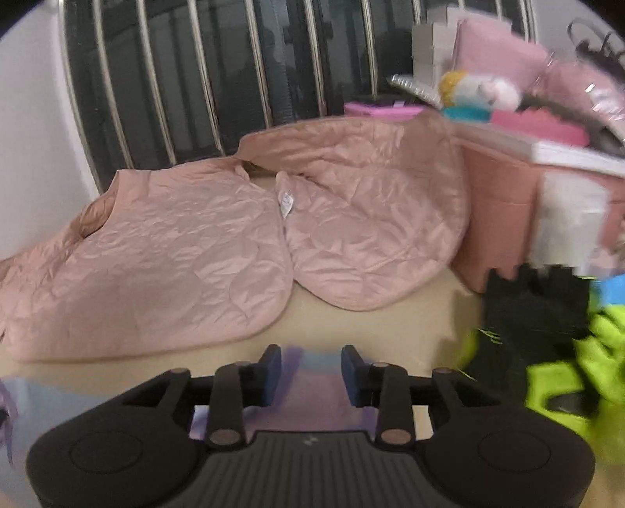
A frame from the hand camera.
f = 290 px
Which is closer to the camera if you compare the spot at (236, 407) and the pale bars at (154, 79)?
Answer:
spot at (236, 407)
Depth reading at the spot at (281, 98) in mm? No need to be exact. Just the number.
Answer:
630
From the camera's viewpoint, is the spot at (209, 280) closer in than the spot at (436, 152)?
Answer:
no
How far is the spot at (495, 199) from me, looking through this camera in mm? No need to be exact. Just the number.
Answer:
196
